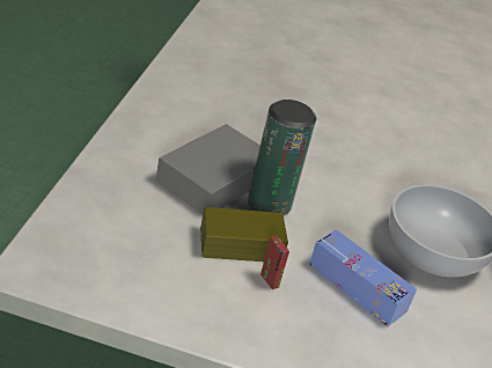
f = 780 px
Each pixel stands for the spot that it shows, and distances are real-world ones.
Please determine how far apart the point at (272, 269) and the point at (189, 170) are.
16.2 centimetres
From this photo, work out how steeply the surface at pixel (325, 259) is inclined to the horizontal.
90°
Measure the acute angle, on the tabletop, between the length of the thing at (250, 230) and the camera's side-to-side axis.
5°
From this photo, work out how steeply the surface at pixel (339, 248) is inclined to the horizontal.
0°
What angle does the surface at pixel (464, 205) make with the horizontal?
84°
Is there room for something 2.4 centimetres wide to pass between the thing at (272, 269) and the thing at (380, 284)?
yep
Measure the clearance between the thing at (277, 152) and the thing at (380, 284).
6.9 centimetres
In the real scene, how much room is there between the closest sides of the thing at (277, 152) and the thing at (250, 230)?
2.4 centimetres
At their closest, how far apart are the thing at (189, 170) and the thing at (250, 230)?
1.8 centimetres
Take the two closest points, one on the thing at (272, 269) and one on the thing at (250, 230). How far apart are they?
1.6 centimetres
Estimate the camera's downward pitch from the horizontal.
37°
